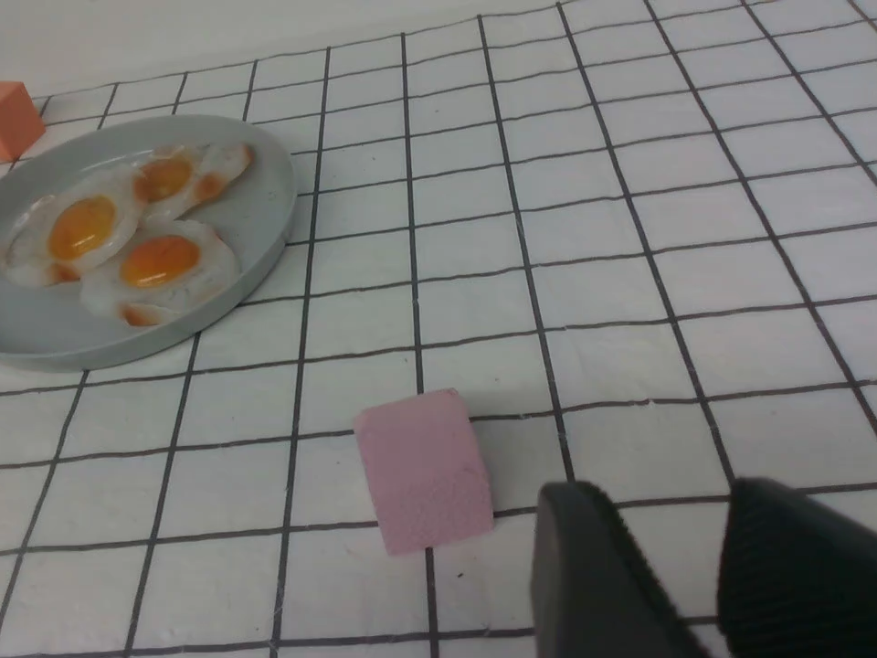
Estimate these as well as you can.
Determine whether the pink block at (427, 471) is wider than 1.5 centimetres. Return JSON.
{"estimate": true}
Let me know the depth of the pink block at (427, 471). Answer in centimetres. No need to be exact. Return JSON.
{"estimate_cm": 25}
